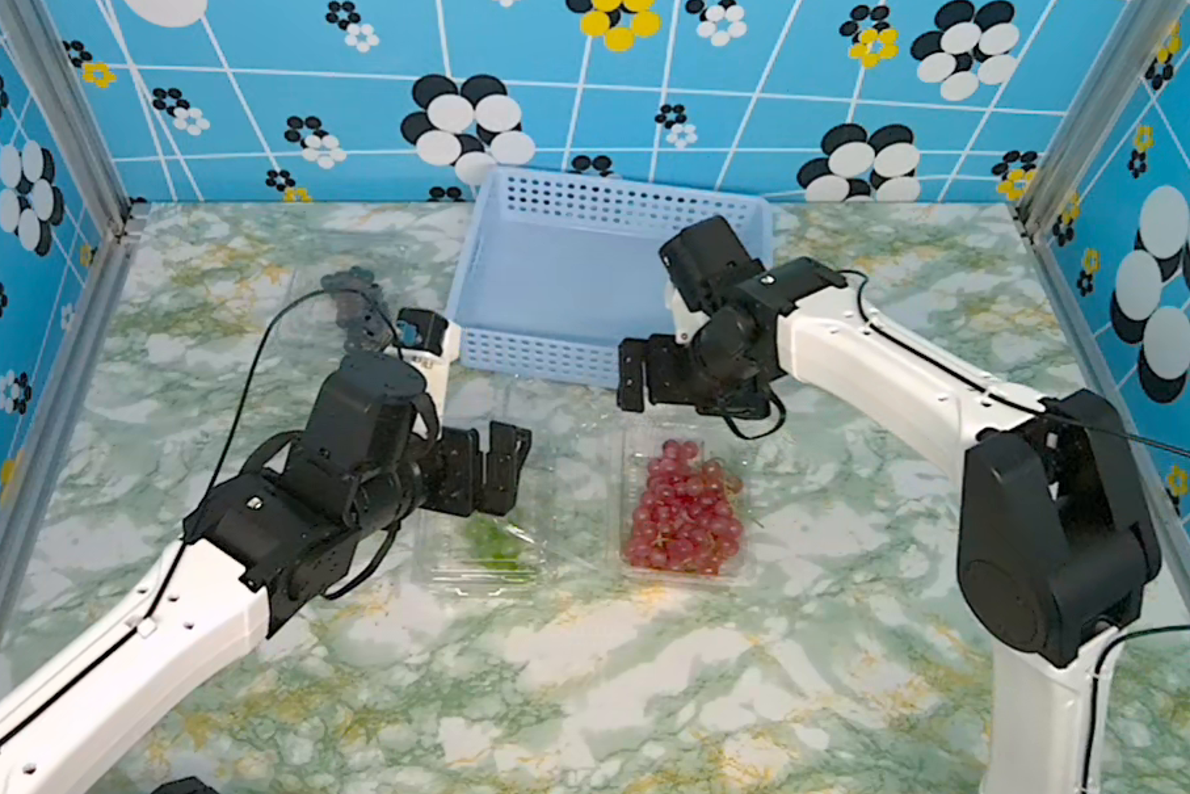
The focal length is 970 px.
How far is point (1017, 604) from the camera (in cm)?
53.1
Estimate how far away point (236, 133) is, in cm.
118.3
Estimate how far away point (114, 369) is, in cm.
108.1
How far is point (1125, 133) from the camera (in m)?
1.097
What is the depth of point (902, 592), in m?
0.914
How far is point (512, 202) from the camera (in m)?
1.192
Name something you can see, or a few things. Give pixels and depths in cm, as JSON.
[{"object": "black grape bunch", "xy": [356, 302], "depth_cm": 109.4}]
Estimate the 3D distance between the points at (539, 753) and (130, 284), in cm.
71.9
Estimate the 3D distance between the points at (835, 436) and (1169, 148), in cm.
46.5
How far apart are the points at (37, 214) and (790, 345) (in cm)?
85.7
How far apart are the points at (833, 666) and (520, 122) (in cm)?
68.5
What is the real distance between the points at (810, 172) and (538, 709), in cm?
74.0
